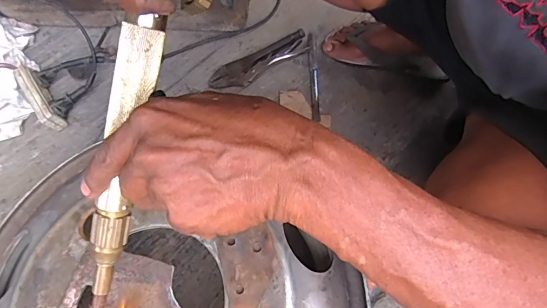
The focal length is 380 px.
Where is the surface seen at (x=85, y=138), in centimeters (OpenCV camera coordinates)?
(-34.4, -2.8, 69.9)

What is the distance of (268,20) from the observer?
0.811 meters

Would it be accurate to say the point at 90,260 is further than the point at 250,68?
No

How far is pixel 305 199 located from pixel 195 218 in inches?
2.33

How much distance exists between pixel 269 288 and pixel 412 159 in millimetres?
405

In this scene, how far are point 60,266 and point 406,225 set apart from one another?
0.358 metres

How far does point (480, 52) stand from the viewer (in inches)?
13.80

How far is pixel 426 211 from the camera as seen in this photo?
19.8 centimetres

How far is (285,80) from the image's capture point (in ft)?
2.460

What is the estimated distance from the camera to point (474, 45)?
0.351 metres

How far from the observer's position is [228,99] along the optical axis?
0.719ft

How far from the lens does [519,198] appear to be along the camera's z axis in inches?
10.51

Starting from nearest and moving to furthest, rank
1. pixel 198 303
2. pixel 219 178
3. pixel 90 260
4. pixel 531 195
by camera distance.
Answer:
pixel 219 178, pixel 531 195, pixel 90 260, pixel 198 303

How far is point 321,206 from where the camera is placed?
0.201 meters

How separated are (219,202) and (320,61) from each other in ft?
2.003

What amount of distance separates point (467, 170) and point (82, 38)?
77.8 centimetres

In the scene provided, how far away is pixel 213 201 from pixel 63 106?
0.609 m

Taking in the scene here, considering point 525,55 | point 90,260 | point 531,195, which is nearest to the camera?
point 531,195

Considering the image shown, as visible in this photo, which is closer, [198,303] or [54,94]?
[198,303]

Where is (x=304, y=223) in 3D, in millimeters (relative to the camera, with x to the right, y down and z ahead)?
(16, 38, 206)

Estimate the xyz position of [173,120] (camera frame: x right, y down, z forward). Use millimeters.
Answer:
(-53, -18, 204)

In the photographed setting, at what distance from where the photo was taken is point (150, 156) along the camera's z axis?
0.647 ft

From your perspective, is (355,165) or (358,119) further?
(358,119)
